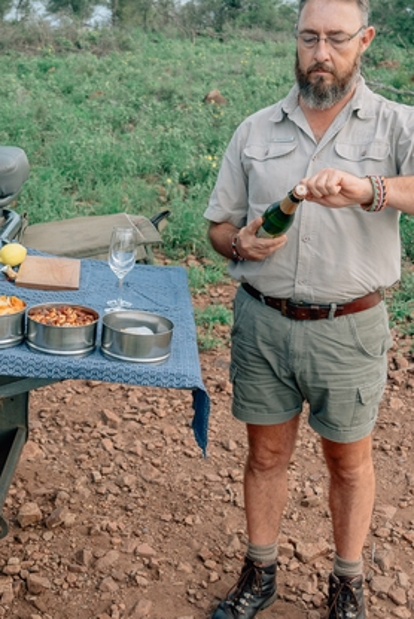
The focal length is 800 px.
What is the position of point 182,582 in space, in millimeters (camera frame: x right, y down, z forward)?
(-95, 1033, 3033)

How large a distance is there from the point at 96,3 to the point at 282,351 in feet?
83.8

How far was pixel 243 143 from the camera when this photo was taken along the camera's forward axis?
2651 millimetres

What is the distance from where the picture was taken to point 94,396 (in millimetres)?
4459

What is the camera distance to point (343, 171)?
2.36 metres

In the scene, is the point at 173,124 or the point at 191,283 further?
the point at 173,124

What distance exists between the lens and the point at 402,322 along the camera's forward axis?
554cm

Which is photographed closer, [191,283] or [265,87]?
[191,283]

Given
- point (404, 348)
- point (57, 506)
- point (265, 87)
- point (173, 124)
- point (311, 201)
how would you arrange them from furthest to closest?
point (265, 87) → point (173, 124) → point (404, 348) → point (57, 506) → point (311, 201)

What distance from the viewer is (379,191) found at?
2.29m

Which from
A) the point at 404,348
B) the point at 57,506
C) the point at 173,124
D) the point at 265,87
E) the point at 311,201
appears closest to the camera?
the point at 311,201

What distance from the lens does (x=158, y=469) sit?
12.5 ft

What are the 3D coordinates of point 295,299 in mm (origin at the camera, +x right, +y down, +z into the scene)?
(277, -31, 2549)

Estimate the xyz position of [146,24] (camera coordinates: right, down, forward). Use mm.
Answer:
(-1613, -7589, 21161)

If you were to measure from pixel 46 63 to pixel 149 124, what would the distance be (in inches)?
193

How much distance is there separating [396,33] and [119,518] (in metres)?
15.9

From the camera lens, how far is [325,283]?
8.25ft

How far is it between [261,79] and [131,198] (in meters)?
5.34

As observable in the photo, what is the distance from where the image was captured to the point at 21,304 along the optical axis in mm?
2408

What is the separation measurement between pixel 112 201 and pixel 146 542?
430 centimetres

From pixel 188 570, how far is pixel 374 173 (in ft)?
5.43

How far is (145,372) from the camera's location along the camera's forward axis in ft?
7.09

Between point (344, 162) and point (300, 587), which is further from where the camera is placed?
point (300, 587)
